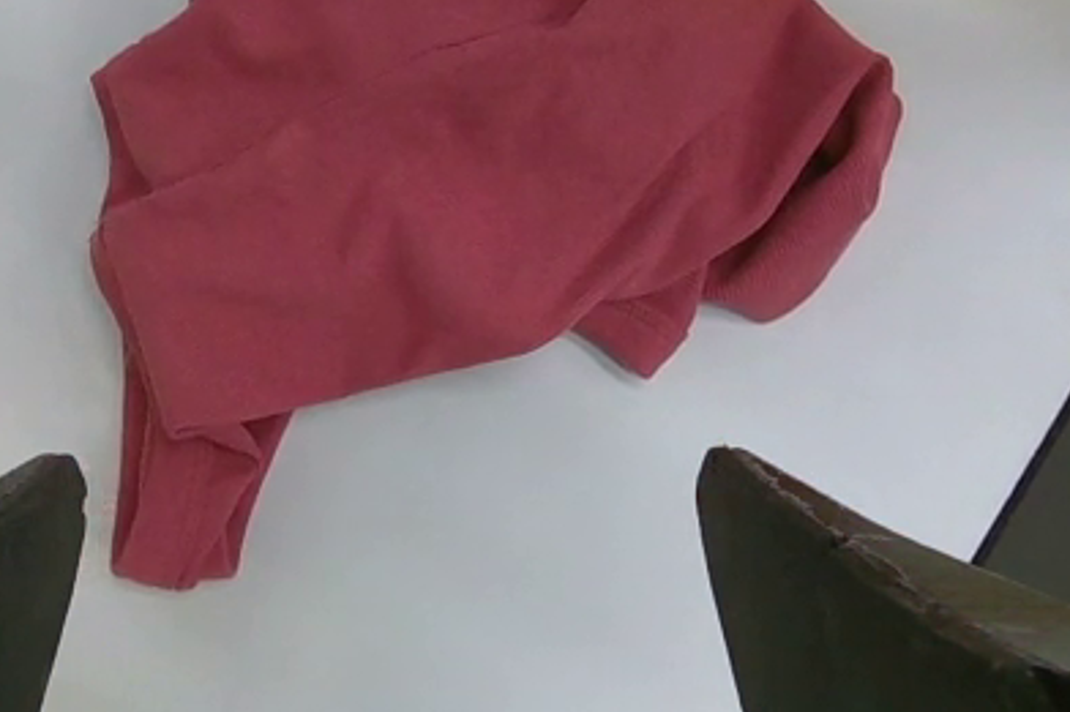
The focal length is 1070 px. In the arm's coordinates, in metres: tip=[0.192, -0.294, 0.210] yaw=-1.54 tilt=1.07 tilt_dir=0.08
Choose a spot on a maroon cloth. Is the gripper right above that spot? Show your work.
Maroon cloth: pixel (465, 110)
Spot straight below the gripper: (456, 519)
Offset right in the image ≈ 0.007 m
Offset up in the image ≈ 0.113 m
Image right, in the arm's axes = (cos(yaw), sin(yaw)) = (cos(-1.54), sin(-1.54)) = (0.031, -1.000)
Image up, in the arm's axes = (-sin(yaw), cos(yaw)) = (1.000, 0.031)
Move = offset right × image right + offset up × image up = 0.007 × (0.031, -1.000) + 0.113 × (1.000, 0.031) = (0.113, -0.003) m
New position = tip + move = (0.192, -0.294) + (0.113, -0.003) = (0.305, -0.297) m
Distance to move = √(0.113² + (-0.003)²) = 0.113 m
Lined up (within 0.02 m)? 0.113 ≥ 0.02, so no
